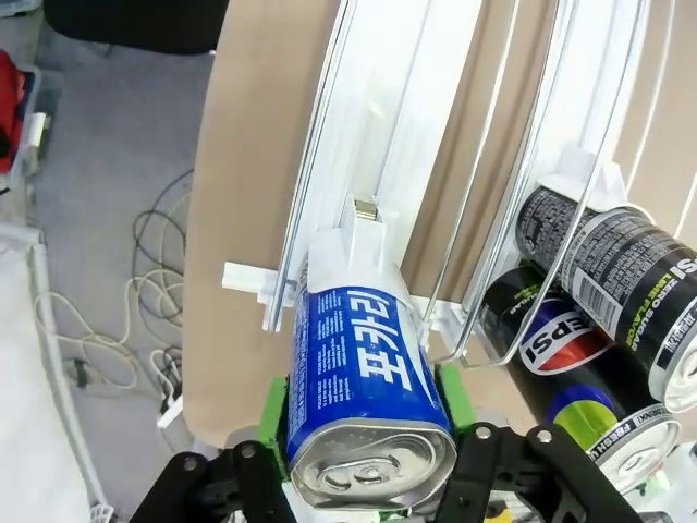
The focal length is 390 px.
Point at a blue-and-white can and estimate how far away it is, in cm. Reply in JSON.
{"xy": [371, 446], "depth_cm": 10.4}
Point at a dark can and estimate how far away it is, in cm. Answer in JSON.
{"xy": [627, 271], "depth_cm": 12.8}
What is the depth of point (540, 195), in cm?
20.4
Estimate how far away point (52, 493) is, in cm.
128.3
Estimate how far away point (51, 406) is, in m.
1.347
